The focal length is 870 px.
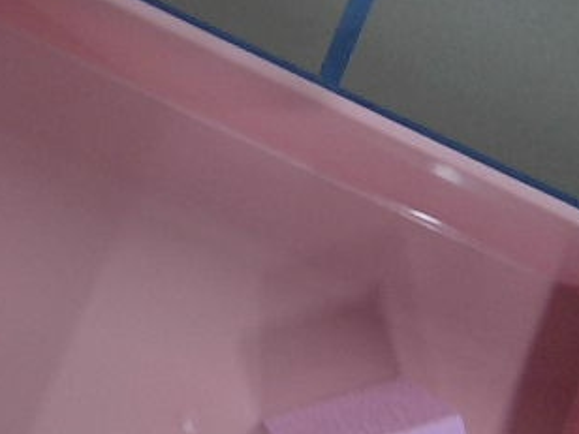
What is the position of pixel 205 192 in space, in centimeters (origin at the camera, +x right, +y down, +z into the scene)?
(-3.6, -1.0, 37.4)

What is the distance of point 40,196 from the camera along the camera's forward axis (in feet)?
1.196

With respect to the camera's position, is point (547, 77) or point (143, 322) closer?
point (143, 322)

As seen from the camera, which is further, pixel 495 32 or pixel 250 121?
pixel 495 32

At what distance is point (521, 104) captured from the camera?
39.5 cm

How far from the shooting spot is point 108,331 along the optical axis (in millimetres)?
369

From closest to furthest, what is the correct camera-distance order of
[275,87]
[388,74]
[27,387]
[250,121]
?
[275,87] < [250,121] < [27,387] < [388,74]

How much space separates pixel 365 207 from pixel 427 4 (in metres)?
0.096

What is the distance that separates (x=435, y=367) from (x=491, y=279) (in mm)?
45

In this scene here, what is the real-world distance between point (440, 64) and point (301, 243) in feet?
0.334

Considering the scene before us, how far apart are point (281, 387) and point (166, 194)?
3.75 inches

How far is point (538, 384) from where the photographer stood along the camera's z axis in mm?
393

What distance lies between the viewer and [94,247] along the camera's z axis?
14.50 inches

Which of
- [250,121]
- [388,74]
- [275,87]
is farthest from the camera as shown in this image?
[388,74]

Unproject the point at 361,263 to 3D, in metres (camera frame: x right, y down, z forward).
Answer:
(0.031, 0.020, 0.383)

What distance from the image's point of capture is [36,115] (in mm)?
364

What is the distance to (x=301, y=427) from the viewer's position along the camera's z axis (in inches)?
14.18

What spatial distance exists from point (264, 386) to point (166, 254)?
0.069 metres

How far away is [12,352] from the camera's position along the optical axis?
14.29 inches

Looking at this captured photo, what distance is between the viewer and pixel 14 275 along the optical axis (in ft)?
1.191

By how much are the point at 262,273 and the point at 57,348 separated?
9.1 cm

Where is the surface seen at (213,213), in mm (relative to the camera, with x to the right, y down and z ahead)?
(-33, -2, 375)
